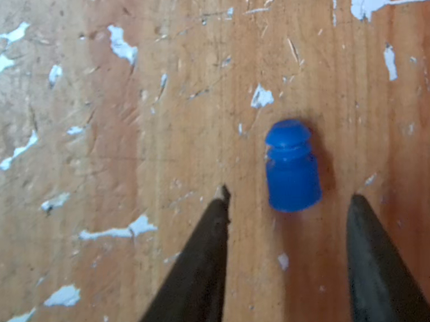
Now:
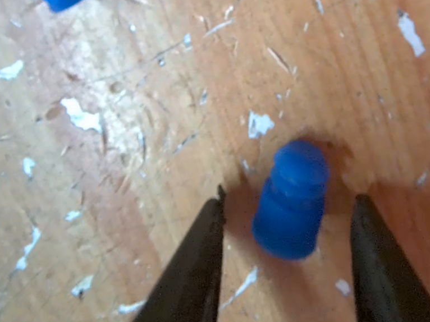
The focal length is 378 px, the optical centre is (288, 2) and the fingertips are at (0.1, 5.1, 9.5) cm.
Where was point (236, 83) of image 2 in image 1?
[255, 58]
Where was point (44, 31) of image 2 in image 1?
out of view
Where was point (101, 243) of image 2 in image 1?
[90, 164]
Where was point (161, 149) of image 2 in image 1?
[177, 94]
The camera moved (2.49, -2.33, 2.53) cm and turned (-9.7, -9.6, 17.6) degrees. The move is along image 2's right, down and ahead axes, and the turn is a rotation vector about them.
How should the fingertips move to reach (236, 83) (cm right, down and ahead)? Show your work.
Same point in image 1: (255, 58)
Lens distortion: small
Corrected for the turn = (255, 58) rotated by (9.7, 9.6, -17.6) degrees = (326, -8)
Parallax in y = -8 - 83 = -91 px
Pixels from centre = -8 - 2 = -10 px
Depth = (focal length * move down - pixels from centre * move ahead) / parallax = (378 * (-2.33) - (-10) * 2.53) / (-91) = (-880.74 - (-25.3)) / (-91) = -855.44 / (-91) = 9.4 cm
Right of the camera = (x - centre x) * depth / focal length = (236 - 288) * 9.4 / 378 = -1.3 cm
Down from the camera = (y - centre y) * depth / focal length = (83 - 2) * 9.4 / 378 = 2.0 cm
From the fingertips = (right, down, depth) - fingertips = (-1.3, 2.0, 9.4) - (0.1, 5.1, 9.5) = (-1.4, -3.1, -0.1) cm
Between the fingers? no
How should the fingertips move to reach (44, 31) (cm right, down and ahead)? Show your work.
Same point in image 1: out of view, so can't triangulate
Estimated depth ~ 9.3 cm
Right of the camera = (x - centre x) * depth / focal length = (44 - 288) * 9.3 / 378 = -6.0 cm
Down from the camera = (y - centre y) * depth / focal length = (31 - 2) * 9.3 / 378 = 0.7 cm
From the fingertips = (right, down, depth) - fingertips = (-6.0, 0.7, 9.3) - (0.1, 5.1, 9.5) = (-6.1, -4.4, -0.2) cm
Between the fingers? no
